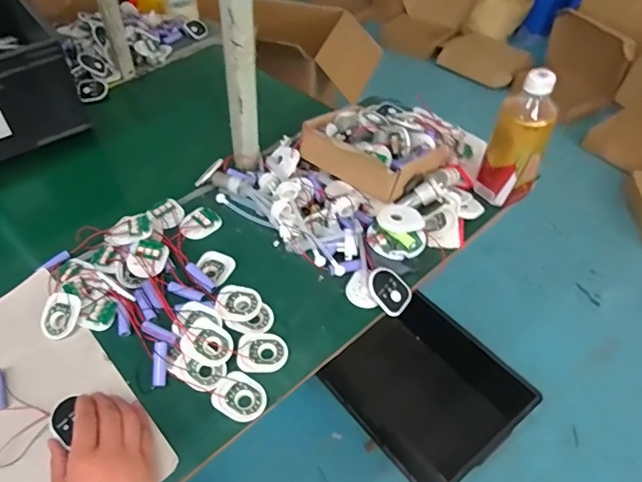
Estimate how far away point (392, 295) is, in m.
0.557
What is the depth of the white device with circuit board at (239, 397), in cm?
49.9
